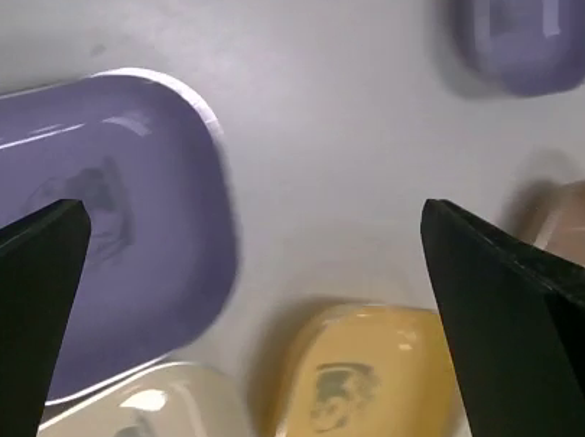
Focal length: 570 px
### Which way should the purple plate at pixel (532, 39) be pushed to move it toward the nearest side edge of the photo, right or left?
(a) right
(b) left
(a)

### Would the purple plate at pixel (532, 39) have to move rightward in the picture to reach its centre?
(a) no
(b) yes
(a)

